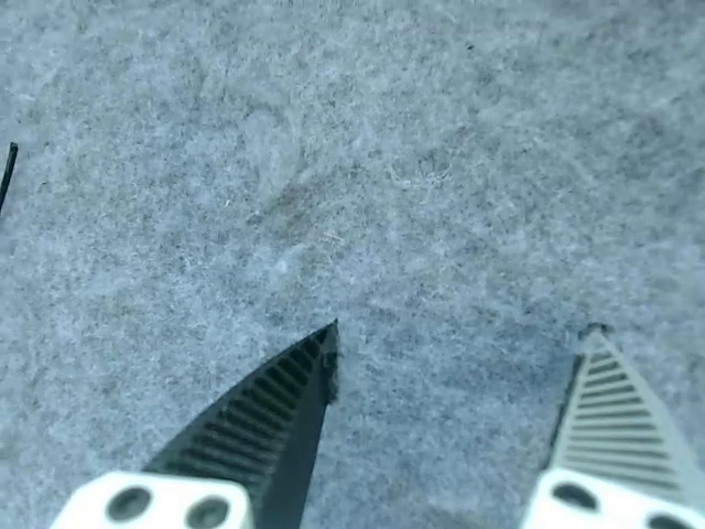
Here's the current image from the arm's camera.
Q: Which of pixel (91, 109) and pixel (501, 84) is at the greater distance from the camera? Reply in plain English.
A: Pixel (91, 109) sits farther back.
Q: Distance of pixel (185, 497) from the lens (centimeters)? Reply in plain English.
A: Around 7.2cm.
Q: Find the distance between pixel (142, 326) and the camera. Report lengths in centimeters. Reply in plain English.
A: Roughly 16.3cm.
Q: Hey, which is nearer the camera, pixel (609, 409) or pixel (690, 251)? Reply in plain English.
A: It's pixel (609, 409).
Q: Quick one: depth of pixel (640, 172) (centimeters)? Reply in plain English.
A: About 11.9cm.
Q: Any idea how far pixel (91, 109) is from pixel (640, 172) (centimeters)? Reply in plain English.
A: I get 17.4cm.
